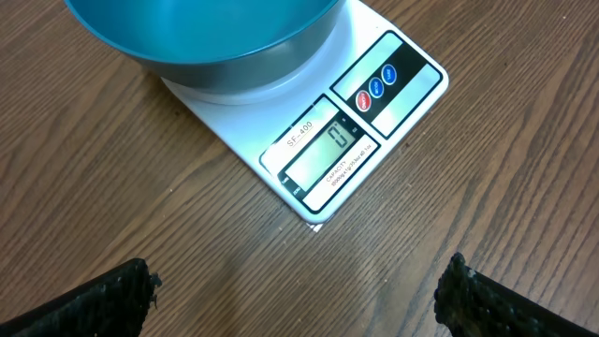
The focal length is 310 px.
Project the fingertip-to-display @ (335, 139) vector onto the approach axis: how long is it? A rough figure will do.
0.13 meters
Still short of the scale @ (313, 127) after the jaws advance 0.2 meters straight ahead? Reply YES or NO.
NO
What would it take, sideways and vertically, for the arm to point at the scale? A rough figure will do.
0.01 meters to the right and 0.00 meters up
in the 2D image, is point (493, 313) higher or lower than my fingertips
lower
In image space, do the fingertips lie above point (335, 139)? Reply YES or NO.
NO
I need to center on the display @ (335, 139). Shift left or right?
right
